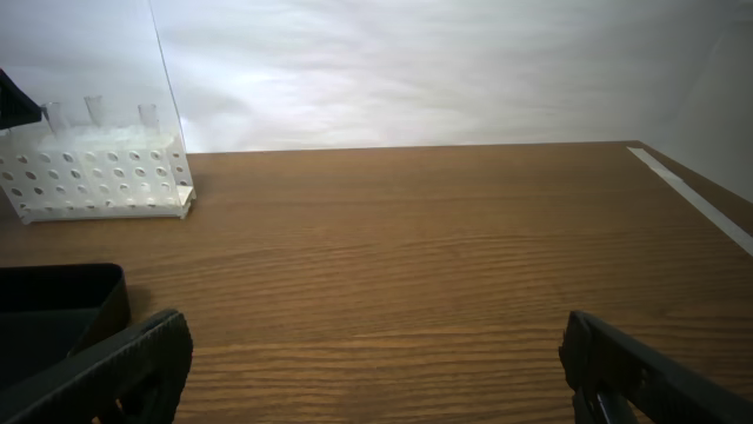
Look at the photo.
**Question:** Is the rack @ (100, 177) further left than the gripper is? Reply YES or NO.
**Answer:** YES

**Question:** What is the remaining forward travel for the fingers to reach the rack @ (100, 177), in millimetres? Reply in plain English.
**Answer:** Approximately 283 mm.

